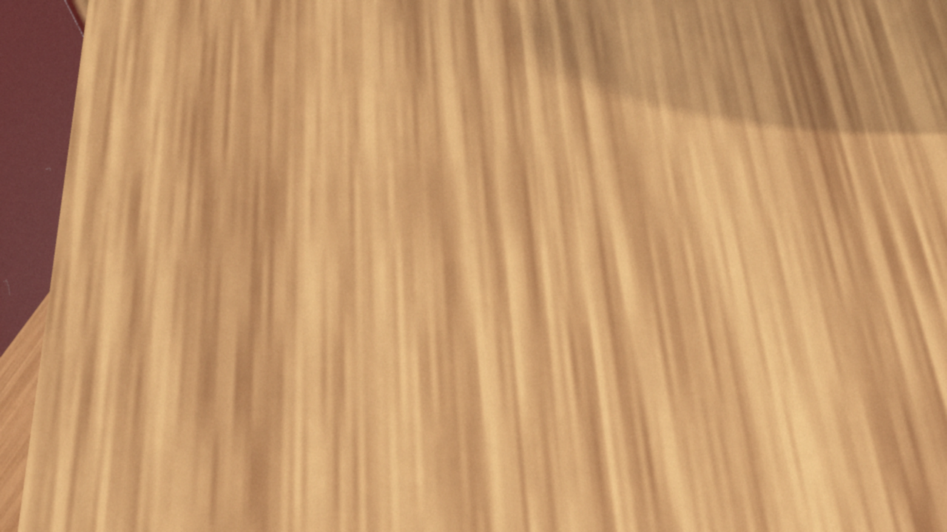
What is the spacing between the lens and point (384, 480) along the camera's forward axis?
16.5 centimetres

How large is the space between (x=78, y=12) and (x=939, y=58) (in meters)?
0.261

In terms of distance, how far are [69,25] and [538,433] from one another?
1.241 feet

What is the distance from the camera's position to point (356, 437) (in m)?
0.168

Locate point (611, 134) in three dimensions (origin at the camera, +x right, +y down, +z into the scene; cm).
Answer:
(2.5, -2.4, 19.4)

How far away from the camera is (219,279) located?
0.181m

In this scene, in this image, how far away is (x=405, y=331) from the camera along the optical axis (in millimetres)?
177

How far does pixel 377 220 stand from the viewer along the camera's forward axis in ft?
0.612

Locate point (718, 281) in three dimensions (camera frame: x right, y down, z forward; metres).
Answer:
(0.042, 0.003, 0.180)

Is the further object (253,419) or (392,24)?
(392,24)

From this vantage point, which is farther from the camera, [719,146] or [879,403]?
[719,146]

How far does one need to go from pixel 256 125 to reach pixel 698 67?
0.274 ft

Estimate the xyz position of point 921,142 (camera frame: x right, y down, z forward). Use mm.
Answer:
(81, -22, 193)

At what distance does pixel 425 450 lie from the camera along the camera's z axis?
0.167 m

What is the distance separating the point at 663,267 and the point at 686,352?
0.053 ft

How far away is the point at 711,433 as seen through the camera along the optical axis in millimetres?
168

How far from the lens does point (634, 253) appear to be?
0.183 metres

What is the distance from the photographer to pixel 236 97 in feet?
0.653

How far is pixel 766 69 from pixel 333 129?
8.2 cm

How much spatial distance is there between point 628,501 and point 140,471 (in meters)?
0.076
